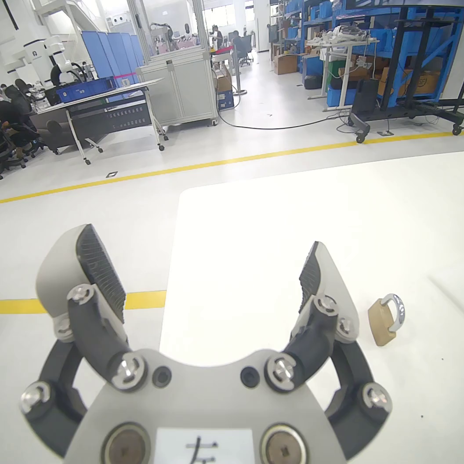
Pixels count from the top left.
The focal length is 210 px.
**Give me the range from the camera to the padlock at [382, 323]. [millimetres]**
236 mm

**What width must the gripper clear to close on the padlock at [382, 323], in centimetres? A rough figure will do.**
4 cm

